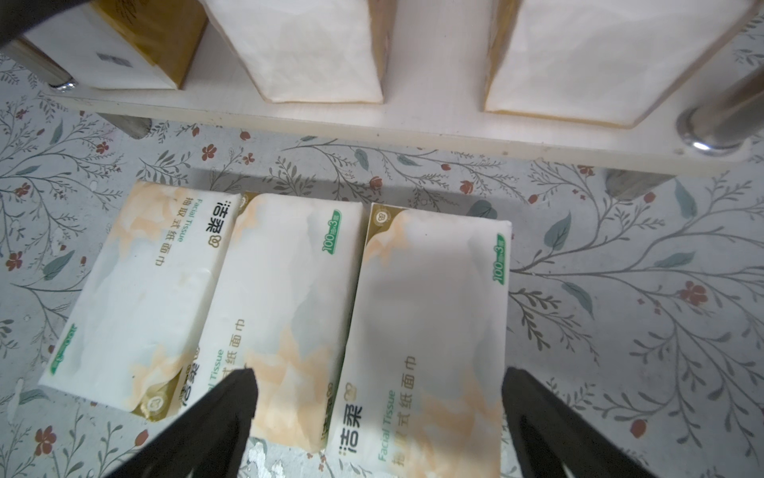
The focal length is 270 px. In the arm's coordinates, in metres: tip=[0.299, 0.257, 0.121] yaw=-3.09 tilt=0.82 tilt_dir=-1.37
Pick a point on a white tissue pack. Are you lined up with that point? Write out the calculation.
White tissue pack: at (418, 412)
Spot straight below the gripper: (393, 371)
Error right in the image ≈ 0.012 m
Error up in the image ≈ -0.018 m
Image right, in the arm's axes = (cos(yaw), sin(yaw)) = (cos(-3.09), sin(-3.09)) = (-0.999, -0.052)
Image up, in the arm's axes = (-sin(yaw), cos(yaw)) = (0.052, -0.999)
Move = error right · image right + error up · image up = 0.012 · (-0.999, -0.052) + (-0.018) · (0.052, -0.999) = (-0.013, 0.017) m
Goal = tip + move = (0.299, 0.257) + (-0.013, 0.017) = (0.286, 0.274) m
Length of the move = √((-0.013)² + 0.017²) = 0.021 m
Lined up (within 0.02 m)? 0.021 ≥ 0.02, so no
